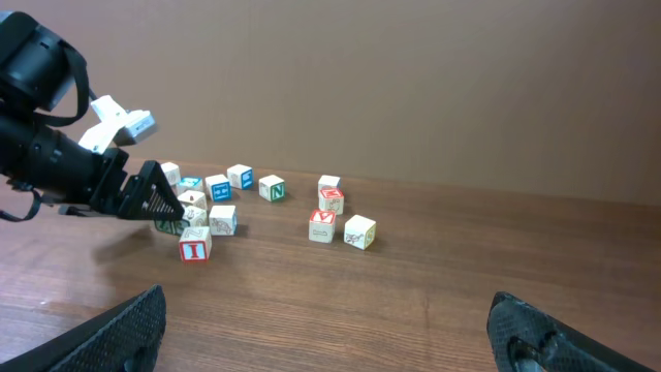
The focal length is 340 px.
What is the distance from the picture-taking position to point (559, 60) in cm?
50.0

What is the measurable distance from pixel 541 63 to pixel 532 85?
0.03m

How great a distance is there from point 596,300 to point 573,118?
0.30m

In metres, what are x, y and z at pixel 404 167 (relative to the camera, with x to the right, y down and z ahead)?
(0.139, -0.032, 0.606)

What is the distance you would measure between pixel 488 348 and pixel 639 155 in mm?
479

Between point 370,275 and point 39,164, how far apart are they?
13.35 inches

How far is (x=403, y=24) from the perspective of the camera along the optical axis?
0.51 meters

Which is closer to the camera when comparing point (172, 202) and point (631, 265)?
point (172, 202)

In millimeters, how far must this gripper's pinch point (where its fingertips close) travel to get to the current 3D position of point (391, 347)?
237

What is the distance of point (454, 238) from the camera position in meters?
0.46

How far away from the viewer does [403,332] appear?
1.026 feet

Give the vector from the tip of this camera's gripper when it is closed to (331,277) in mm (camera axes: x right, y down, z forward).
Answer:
(4, 68, 282)

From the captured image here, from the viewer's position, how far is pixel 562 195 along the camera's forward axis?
0.59 m

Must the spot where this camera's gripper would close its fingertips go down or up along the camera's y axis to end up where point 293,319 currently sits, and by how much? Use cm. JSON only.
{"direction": "down", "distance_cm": 9.3}

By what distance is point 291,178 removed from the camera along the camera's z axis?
0.61 metres

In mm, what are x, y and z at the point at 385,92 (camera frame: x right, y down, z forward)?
(97, -154, 555)

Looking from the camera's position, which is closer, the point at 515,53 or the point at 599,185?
the point at 515,53

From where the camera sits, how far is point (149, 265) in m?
0.38

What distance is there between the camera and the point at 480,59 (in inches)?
20.26

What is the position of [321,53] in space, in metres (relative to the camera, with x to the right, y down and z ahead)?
(-0.009, -0.214, 0.543)

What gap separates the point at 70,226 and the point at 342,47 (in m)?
0.47

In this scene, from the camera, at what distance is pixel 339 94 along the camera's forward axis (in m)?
0.57

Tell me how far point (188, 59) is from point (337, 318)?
497 mm

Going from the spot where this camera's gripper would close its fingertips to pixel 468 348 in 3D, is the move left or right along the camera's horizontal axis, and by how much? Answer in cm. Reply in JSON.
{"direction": "right", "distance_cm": 12.7}

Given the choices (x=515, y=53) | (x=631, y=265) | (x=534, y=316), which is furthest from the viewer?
(x=515, y=53)

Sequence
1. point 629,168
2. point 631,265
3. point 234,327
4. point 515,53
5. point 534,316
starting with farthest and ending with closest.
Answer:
point 629,168 → point 515,53 → point 631,265 → point 234,327 → point 534,316

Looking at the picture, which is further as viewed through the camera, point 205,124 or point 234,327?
point 205,124
